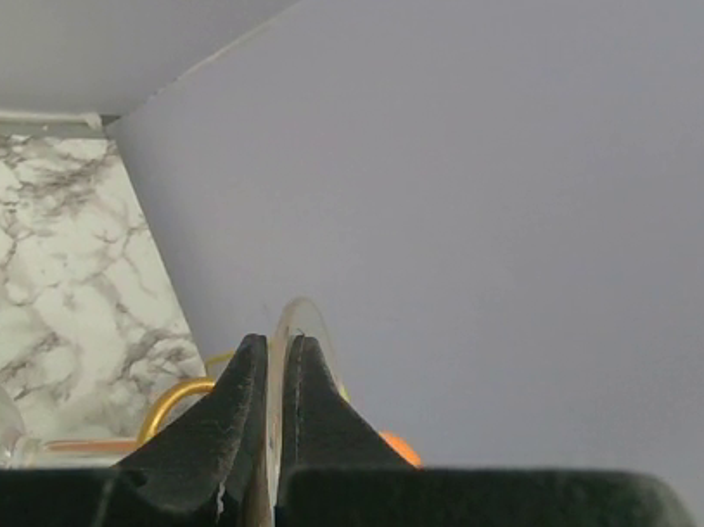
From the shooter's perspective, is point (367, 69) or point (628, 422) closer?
point (628, 422)

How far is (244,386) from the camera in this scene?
11.0 centimetres

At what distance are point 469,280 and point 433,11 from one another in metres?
0.24

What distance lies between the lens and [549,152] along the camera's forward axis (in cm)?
59.0

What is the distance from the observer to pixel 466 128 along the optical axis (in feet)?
2.02

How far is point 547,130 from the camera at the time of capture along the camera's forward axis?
588 mm

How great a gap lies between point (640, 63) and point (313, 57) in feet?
0.96

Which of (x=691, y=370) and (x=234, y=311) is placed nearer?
(x=691, y=370)

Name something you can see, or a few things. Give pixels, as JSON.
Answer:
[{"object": "rack", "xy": [177, 405]}]

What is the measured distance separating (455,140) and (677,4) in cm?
20.1

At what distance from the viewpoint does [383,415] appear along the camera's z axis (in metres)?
0.69

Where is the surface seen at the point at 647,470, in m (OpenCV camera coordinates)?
(0.254, 0.179, 0.594)

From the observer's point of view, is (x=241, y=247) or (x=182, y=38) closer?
(x=182, y=38)

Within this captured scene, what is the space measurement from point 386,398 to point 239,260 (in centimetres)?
21.3

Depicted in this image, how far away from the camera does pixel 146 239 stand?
0.70 metres

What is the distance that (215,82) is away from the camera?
2.312 feet

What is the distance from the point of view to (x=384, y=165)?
0.65 meters

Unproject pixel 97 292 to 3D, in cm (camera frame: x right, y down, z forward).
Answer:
(-23.5, 2.7, 61.4)
